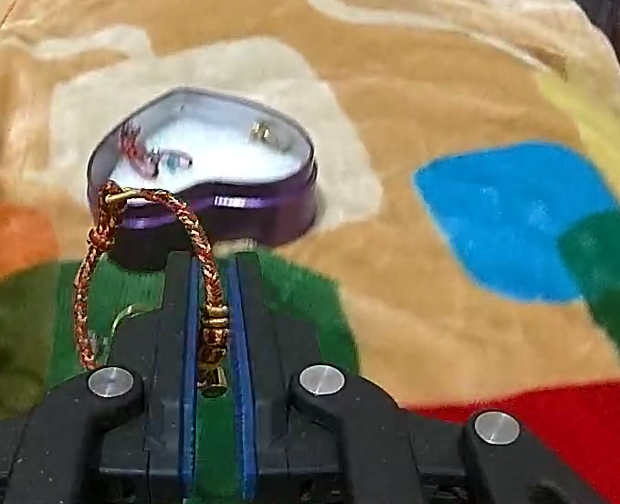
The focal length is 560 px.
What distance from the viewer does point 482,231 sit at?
0.246 metres

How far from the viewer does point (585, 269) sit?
0.230 m

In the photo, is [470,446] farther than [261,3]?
No

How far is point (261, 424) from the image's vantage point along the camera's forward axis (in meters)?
0.080

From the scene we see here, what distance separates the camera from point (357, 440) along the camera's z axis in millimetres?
76

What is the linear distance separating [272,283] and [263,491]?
14.9 centimetres

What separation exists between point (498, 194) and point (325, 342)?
4.58 inches

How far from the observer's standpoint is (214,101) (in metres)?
0.281

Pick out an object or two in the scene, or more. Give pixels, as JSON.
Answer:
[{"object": "red-and-gold braided bracelet", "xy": [141, 259]}]

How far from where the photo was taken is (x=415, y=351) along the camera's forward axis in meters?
0.199

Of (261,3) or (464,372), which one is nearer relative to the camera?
(464,372)

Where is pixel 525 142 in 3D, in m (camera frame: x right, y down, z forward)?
(0.117, -0.053, 0.285)

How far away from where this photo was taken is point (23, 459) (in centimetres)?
6.4

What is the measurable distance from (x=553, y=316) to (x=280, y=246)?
119 mm

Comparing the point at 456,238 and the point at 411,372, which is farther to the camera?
the point at 456,238

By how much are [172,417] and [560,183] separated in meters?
0.243

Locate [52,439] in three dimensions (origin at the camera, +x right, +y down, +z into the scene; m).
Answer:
(-0.033, 0.027, 0.069)

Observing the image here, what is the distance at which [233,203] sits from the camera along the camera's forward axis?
0.743 feet
